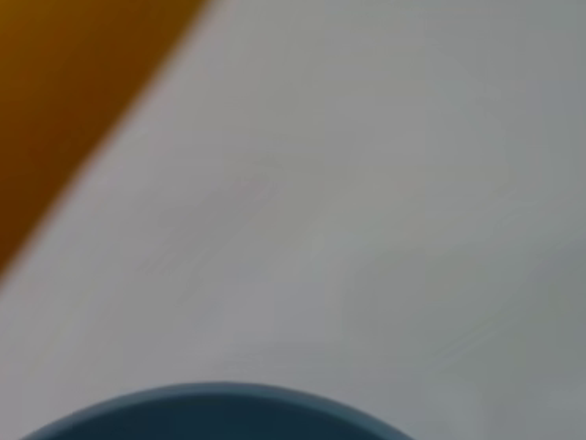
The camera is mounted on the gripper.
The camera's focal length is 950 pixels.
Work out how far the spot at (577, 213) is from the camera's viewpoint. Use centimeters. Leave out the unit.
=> 35.1
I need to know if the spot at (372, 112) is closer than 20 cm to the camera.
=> no
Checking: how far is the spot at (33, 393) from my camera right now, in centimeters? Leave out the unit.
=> 36.3
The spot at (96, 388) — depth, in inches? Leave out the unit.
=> 14.0
